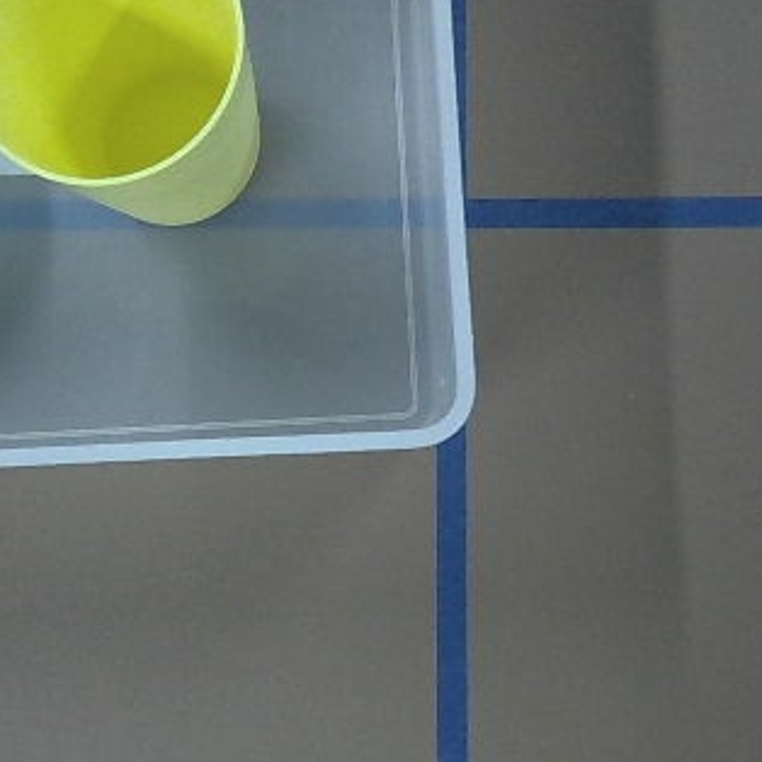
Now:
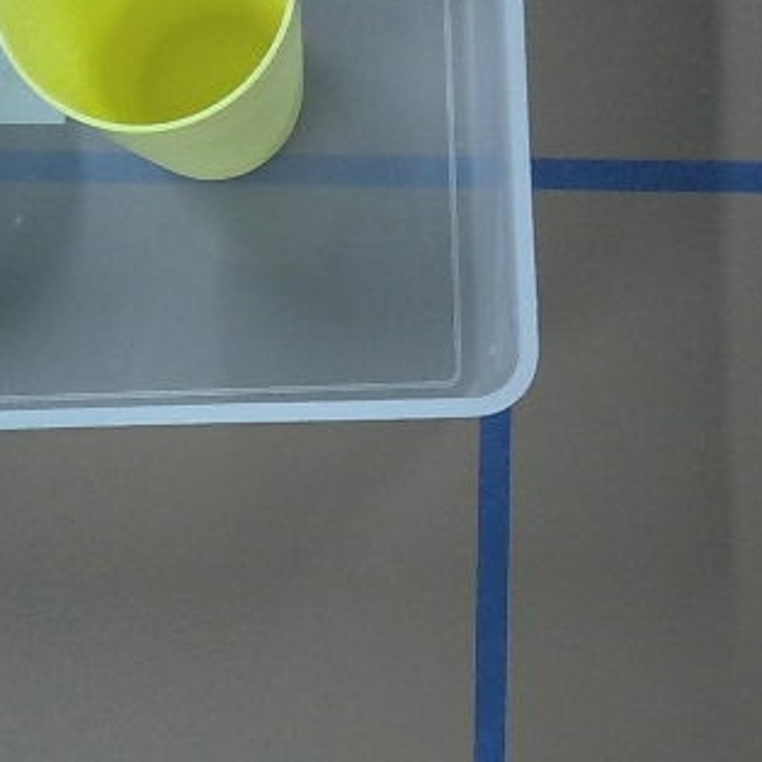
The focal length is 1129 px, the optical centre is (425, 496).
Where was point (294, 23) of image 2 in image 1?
[245, 75]
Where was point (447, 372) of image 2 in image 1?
[405, 404]
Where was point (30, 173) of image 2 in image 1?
[1, 222]
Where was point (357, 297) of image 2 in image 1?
[316, 334]
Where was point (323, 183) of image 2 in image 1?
[282, 226]
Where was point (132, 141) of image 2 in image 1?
[96, 193]
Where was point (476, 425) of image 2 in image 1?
[433, 454]
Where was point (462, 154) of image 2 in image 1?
[414, 195]
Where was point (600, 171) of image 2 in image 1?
[546, 209]
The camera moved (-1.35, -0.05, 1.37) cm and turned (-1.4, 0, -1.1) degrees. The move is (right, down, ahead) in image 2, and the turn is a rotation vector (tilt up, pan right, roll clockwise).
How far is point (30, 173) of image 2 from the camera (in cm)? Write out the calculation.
Match in image 1: (1, 222)
Lens distortion: small
Without the rotation = (1, 222) rotated by (1.4, 0, 1.1) degrees = (4, 184)
Disparity in x = 4 - 30 = -26 px
Pixels from centre = 4 - 425 = -421 px
Depth = (focal length * move right - pixels from centre * move ahead) / disparity = (1129 * (-1.35) - (-421) * 1.37) / (-26) = (-1524.15 - (-576.77)) / (-26) = -947.38 / (-26) = 36.4 cm
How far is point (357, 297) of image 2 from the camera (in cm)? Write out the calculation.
Match in image 1: (316, 334)
Lens distortion: small
Without the rotation = (316, 334) rotated by (1.4, 0, 1.1) degrees = (319, 304)
Disparity in x = 319 - 357 = -38 px
Pixels from centre = 319 - 425 = -106 px
Depth = (focal length * move right - pixels from centre * move ahead) / disparity = (1129 * (-1.35) - (-106) * 1.37) / (-38) = (-1524.15 - (-145.22)) / (-38) = -1378.93 / (-38) = 36.3 cm
